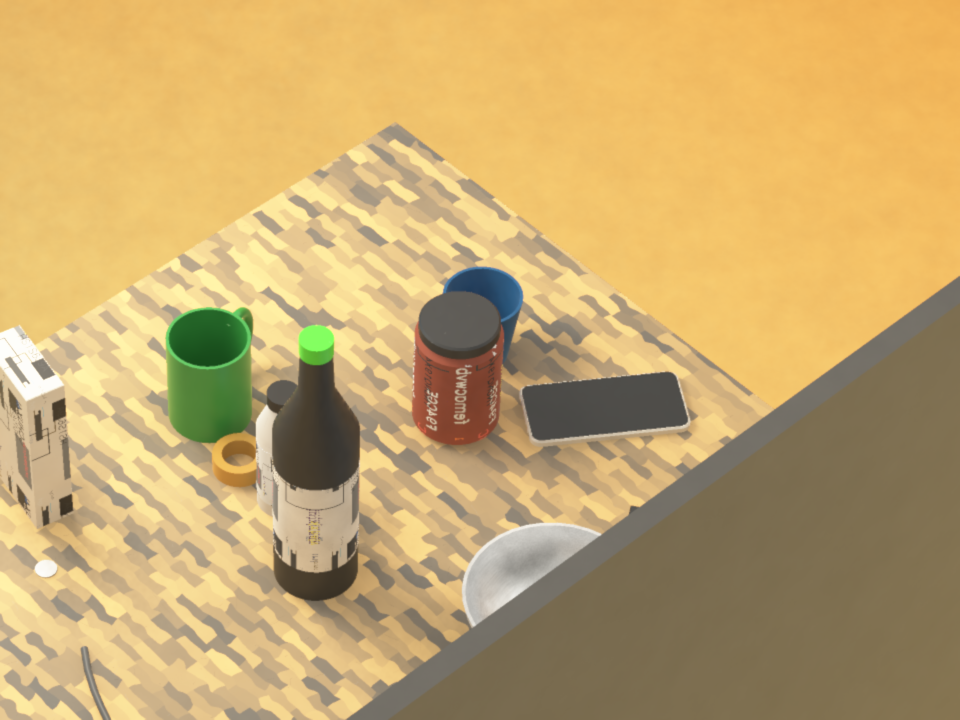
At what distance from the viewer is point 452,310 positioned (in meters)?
3.31

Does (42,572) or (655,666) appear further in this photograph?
(42,572)

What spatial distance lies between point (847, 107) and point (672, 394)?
166.6cm

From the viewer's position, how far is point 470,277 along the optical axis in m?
3.42

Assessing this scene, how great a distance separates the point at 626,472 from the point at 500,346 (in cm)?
17.2

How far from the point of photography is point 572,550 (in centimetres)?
325.1

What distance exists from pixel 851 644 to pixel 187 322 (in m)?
0.70

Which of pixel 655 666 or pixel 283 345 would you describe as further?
pixel 283 345

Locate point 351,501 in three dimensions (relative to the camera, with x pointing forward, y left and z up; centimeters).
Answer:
(316.3, 11.2, -12.3)

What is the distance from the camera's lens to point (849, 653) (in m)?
3.07

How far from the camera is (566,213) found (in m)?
4.84

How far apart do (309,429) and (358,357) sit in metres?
0.36

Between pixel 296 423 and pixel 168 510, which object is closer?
pixel 296 423

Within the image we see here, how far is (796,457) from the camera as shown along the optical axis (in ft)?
9.09

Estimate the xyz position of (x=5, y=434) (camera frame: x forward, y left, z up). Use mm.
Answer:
(3252, 425, -67)

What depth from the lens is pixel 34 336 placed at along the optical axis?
15.264 feet

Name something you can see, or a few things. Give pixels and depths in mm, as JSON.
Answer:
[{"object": "jar", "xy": [457, 368], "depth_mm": 3285}]

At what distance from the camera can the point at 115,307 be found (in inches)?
136.78
